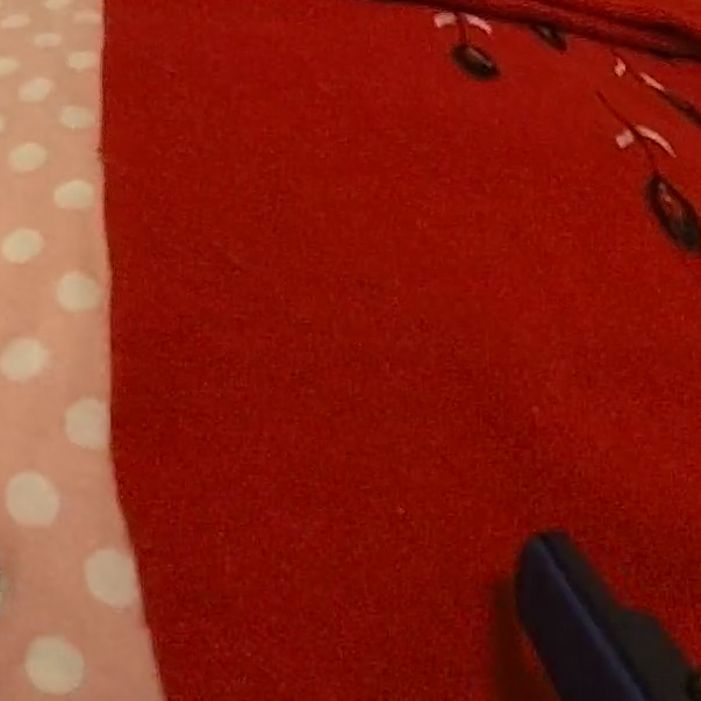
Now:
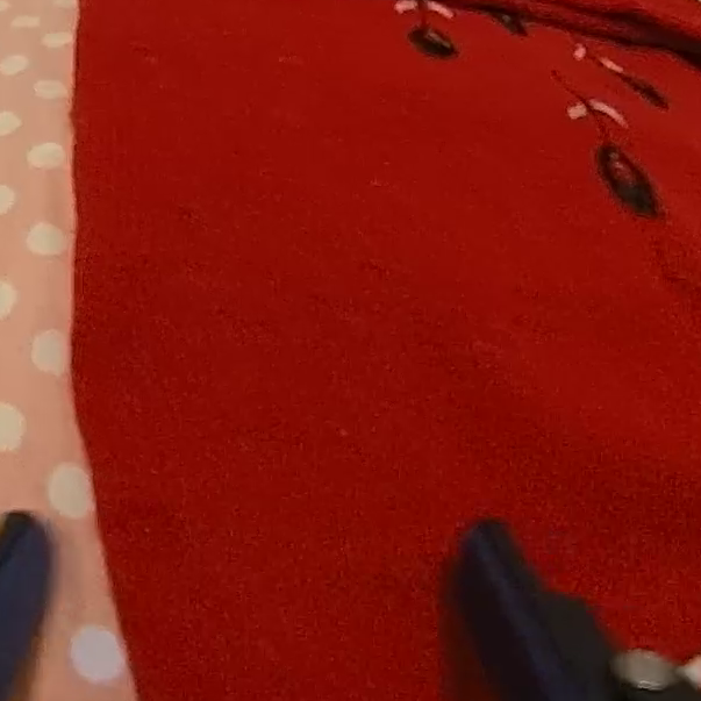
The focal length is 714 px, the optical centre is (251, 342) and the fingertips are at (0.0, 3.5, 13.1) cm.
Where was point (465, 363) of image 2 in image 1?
[507, 419]
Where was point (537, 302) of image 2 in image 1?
[589, 355]
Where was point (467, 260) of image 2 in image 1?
[518, 310]
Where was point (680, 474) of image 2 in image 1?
out of view
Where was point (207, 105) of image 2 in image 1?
[243, 135]
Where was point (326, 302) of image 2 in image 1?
[370, 359]
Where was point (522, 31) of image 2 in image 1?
[561, 46]
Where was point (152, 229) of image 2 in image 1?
[190, 278]
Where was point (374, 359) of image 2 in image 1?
[419, 421]
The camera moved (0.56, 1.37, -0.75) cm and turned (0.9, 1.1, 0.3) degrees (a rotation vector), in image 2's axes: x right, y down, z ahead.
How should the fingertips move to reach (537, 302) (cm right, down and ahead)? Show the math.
Match in image 1: (589, 355)
Lens distortion: large, but it has little effect on this depth
Corrected for the turn = (589, 355) rotated by (-0.9, -1.1, -0.3) degrees = (573, 364)
Disparity in y = 364 - 302 = 62 px
Pixels from centre = 364 - 342 = 22 px
Depth = (focal length * move down - pixels from centre * move ahead) / disparity = (714 * 1.37 - 22 * (-0.75)) / 62 = (978.18 - (-16.5)) / 62 = 994.68 / 62 = 16.0 cm
Right of the camera ~ 6.8 cm
Down from the camera ~ -0.9 cm
From the fingertips = (right, down, depth) - fingertips = (6.8, -0.9, 16.0) - (0.0, 3.5, 13.1) = (6.8, -4.4, 2.9) cm
Would the fingertips close on that exact spot? no
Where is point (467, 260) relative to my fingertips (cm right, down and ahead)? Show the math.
Match in image 1: (518, 310)
Lens distortion: small
Corrected for the turn = (518, 310) rotated by (-0.9, -1.1, -0.3) degrees = (502, 320)
Disparity in y = 320 - 260 = 60 px
Pixels from centre = 320 - 342 = -22 px
Depth = (focal length * move down - pixels from centre * move ahead) / disparity = (714 * 1.37 - (-22) * (-0.75)) / 60 = (978.18 - 16.5) / 60 = 961.68 / 60 = 16.0 cm
Right of the camera ~ 5.0 cm
Down from the camera ~ -1.9 cm
From the fingertips = (right, down, depth) - fingertips = (5.0, -1.9, 16.0) - (0.0, 3.5, 13.1) = (5.0, -5.4, 2.9) cm
Would the fingertips close on that exact spot? no
